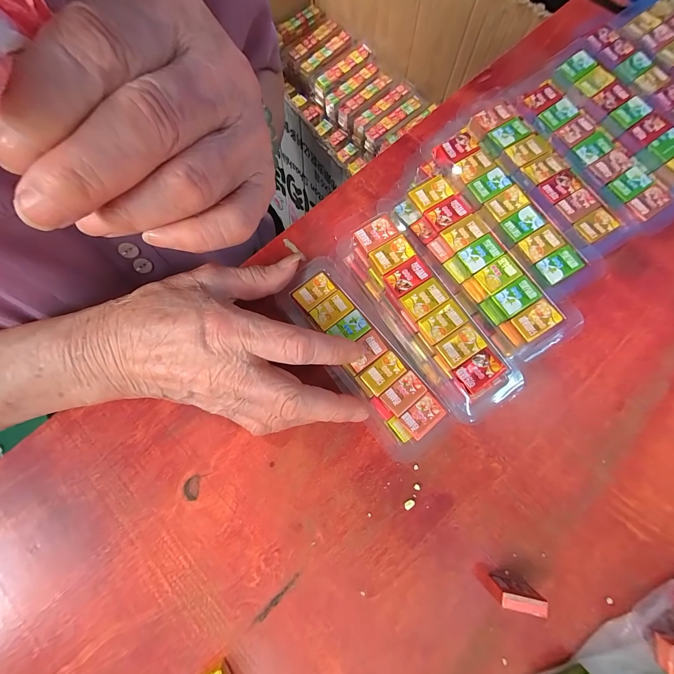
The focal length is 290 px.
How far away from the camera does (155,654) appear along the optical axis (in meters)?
0.167

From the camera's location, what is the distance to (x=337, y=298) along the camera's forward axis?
19.1 cm

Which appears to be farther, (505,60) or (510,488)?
(505,60)

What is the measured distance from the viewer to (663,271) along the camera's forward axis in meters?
0.225

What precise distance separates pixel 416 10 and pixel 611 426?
25.83 inches

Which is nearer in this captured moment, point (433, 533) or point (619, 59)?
point (433, 533)

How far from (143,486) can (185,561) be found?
0.172ft

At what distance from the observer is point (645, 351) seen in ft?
0.712

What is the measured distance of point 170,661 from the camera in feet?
0.545

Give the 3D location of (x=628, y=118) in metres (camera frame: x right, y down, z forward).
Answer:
(0.207, -0.155, 0.208)

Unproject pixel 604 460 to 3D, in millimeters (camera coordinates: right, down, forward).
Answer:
(179, 83, 196)

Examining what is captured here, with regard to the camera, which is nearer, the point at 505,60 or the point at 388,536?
the point at 388,536

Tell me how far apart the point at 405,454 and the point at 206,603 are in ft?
0.484

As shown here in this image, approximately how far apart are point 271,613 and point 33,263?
0.240m

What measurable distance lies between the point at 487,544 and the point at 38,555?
0.273 metres

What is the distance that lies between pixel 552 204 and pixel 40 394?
1.081 ft

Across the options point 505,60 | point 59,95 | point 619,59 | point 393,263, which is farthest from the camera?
point 505,60

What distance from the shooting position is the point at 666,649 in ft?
0.523

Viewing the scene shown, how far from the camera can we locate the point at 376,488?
0.189m

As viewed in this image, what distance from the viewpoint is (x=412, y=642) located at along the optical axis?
0.554ft

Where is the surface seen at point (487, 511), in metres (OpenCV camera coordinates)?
(0.096, 0.111, 0.187)

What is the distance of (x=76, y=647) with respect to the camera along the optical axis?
6.57 inches

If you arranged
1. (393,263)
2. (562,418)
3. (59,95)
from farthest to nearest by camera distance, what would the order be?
(562,418), (393,263), (59,95)
